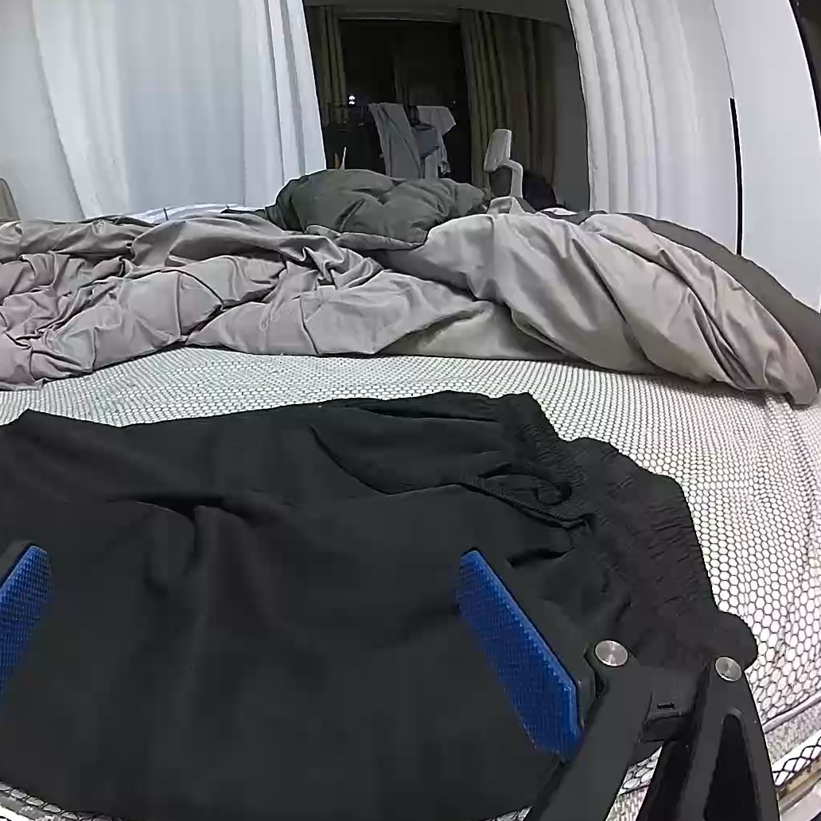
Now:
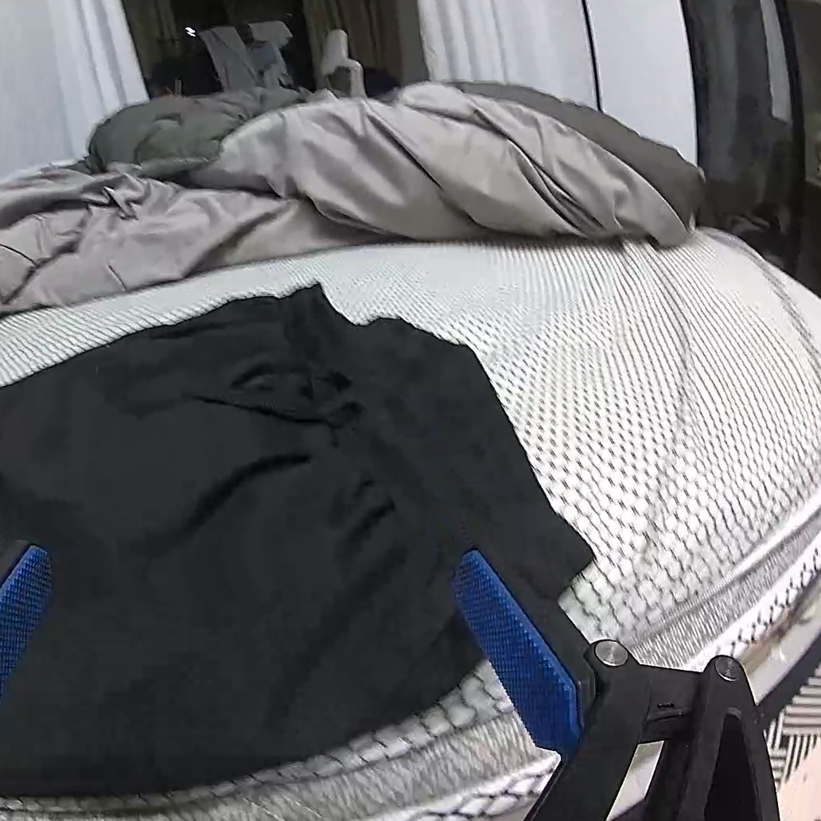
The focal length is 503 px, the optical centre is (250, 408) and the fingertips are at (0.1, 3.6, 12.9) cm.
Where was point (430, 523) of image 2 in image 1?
[656, 620]
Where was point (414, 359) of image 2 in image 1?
[627, 483]
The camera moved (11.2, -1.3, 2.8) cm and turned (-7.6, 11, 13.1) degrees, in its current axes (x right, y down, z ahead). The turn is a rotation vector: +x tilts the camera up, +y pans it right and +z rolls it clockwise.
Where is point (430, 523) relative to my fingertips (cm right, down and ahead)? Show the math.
In image 1: (656, 620)
Lens distortion: too large to triangulate
Depth by eye ~ 19.4 cm
Right of the camera ~ 7.4 cm
Down from the camera ~ 4.7 cm
From the fingertips = (right, down, depth) - fingertips = (7.4, 4.7, 19.4) - (0.1, 3.6, 12.9) = (7.3, 1.1, 6.5) cm
Would closing now pinch that exact spot? no
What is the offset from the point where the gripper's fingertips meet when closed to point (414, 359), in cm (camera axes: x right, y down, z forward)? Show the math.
In image 1: (627, 483)
Lens distortion: too large to triangulate
Depth by eye ~ 30.5 cm
Right of the camera ~ 10.4 cm
Down from the camera ~ -3.1 cm
From the fingertips = (right, down, depth) - fingertips = (10.4, -3.1, 30.5) - (0.1, 3.6, 12.9) = (10.3, -6.7, 17.6) cm
Would closing now pinch that exact spot? no
